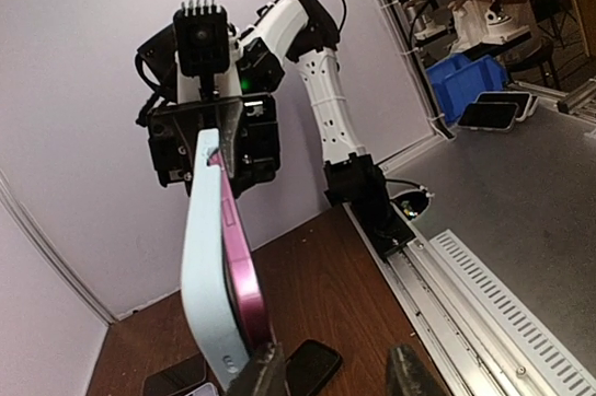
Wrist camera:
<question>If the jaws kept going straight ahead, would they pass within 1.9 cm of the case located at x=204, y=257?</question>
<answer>no</answer>
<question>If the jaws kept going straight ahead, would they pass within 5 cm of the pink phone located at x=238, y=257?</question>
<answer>yes</answer>
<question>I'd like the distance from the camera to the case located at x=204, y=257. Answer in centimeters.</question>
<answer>9 cm</answer>
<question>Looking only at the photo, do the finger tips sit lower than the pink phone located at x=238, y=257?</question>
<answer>yes</answer>
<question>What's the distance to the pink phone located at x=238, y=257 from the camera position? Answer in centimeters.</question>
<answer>10 cm</answer>
